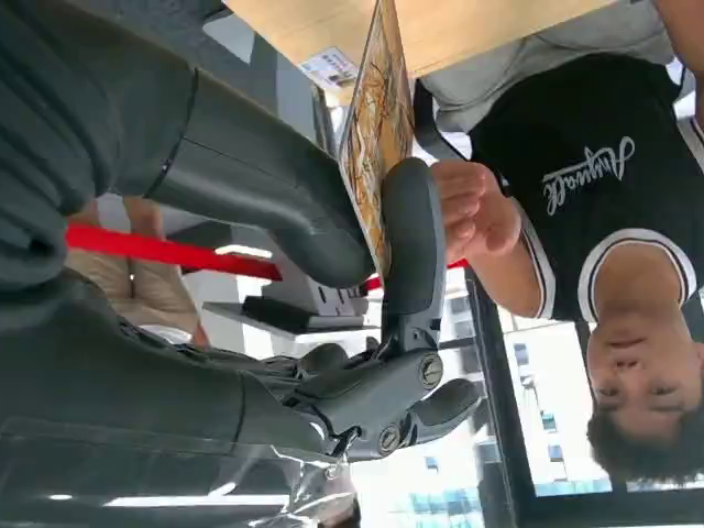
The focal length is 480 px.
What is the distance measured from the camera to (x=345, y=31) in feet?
1.816

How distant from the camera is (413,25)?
0.560 m

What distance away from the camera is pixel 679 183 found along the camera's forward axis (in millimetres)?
661

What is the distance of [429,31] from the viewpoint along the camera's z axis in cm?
57.0

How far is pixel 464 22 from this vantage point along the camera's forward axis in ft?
1.841

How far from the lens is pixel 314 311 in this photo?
121.5cm

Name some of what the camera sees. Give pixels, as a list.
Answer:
- card (376, 122)

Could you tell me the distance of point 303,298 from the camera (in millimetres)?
1241

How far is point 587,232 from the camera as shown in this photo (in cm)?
70.8
